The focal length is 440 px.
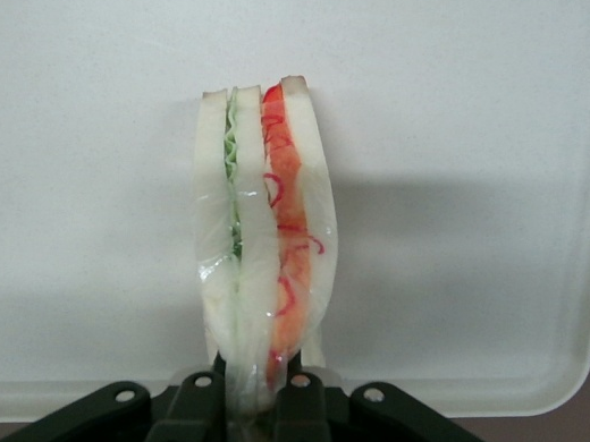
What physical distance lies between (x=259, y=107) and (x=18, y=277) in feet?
0.54

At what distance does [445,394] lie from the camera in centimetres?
26.6

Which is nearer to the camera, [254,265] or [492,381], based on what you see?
[254,265]

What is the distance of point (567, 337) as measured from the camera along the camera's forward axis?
0.848 ft

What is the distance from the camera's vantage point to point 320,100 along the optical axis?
218mm

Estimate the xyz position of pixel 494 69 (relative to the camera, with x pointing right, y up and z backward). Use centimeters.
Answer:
(10.0, 7.6, -21.6)

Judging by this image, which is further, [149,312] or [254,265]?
[149,312]

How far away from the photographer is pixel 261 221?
14.9 centimetres

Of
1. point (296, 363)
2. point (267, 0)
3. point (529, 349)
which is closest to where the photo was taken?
point (296, 363)

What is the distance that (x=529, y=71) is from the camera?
0.22 m

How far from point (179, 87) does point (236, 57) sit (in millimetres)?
32

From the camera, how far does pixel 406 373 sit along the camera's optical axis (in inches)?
10.28

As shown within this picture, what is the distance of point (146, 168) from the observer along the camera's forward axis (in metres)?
0.22

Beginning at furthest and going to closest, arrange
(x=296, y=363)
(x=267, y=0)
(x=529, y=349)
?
(x=529, y=349)
(x=267, y=0)
(x=296, y=363)

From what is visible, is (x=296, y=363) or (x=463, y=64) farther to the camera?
(x=463, y=64)

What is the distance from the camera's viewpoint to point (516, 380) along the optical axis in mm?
265

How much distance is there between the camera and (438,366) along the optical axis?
0.26m

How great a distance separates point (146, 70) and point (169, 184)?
0.186ft

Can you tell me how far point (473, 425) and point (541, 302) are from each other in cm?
8.8

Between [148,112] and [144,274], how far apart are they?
0.09 m

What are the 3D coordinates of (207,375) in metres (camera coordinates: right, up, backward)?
(-0.024, -0.042, -0.122)

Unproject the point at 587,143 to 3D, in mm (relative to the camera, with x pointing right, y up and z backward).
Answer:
(153, 41, -227)

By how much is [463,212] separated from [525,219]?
0.116ft
